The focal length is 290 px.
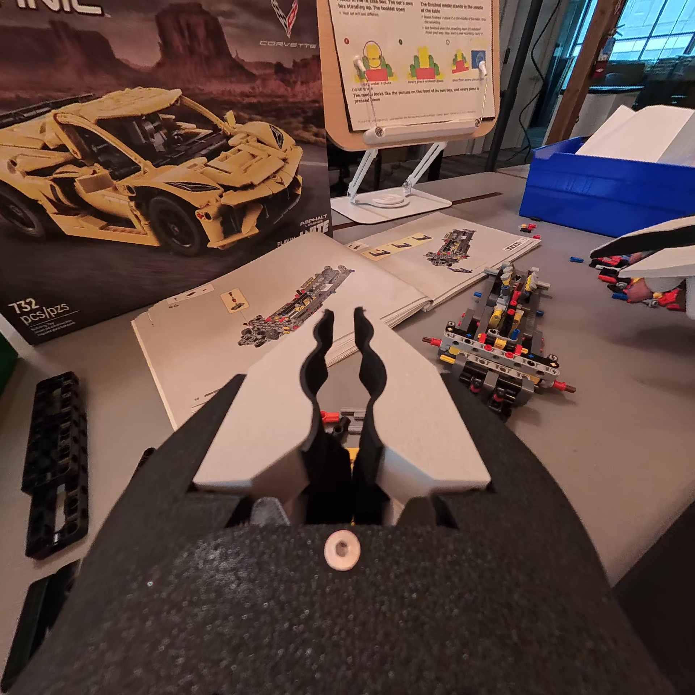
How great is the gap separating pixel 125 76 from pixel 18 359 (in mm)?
270

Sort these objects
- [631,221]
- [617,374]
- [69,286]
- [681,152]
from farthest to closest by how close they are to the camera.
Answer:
[631,221]
[681,152]
[69,286]
[617,374]

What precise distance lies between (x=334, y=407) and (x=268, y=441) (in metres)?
0.156

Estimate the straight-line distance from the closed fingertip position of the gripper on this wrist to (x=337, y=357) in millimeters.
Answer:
116

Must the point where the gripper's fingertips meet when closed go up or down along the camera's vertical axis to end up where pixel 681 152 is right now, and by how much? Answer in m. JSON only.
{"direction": "up", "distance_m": 0.232}

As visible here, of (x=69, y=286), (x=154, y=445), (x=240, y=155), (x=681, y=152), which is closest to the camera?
(x=154, y=445)

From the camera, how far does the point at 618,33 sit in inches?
165.98

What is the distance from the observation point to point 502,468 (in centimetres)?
6.7

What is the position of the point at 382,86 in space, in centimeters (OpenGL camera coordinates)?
(5.1, 37.6, -42.1)

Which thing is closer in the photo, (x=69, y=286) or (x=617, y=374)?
(x=617, y=374)

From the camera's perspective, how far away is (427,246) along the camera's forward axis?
1.445 feet

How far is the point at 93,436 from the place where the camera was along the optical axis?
8.35 inches

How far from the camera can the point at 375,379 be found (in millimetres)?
101

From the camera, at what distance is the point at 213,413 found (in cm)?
8.1

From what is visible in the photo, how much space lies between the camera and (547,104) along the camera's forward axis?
15.511ft

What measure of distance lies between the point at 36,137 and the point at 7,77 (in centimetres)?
3.4

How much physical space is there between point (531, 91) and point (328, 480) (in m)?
6.584

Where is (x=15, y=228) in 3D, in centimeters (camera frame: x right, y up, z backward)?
(-27.5, 9.9, -24.1)

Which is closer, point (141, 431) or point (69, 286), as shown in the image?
point (141, 431)

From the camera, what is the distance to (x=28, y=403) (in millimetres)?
236

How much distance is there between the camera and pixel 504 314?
264 millimetres

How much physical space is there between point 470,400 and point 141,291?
0.365 m

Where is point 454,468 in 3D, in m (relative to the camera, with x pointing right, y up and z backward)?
(0.025, -0.028, -0.067)

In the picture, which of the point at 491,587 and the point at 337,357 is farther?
the point at 337,357

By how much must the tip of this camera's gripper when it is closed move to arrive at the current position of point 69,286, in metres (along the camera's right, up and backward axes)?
(-0.269, 0.044, -0.129)

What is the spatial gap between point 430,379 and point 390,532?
5.1 centimetres

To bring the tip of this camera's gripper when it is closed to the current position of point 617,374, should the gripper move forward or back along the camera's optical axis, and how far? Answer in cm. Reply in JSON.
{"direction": "forward", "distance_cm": 9.4}
